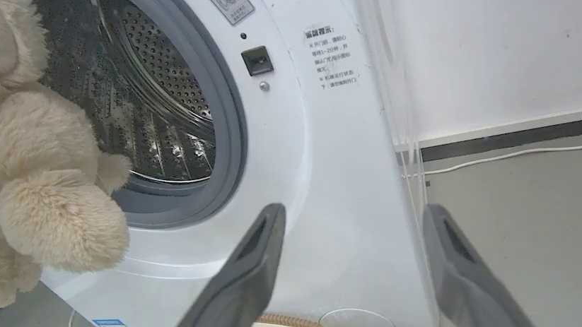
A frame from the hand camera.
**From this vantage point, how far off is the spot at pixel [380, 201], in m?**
around 0.335 m

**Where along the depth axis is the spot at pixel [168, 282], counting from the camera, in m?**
around 0.514 m

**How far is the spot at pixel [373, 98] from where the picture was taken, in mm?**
around 280 mm

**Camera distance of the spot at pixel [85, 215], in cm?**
around 25.3 cm

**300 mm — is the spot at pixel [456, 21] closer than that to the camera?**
nope

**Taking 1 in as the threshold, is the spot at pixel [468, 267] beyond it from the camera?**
yep

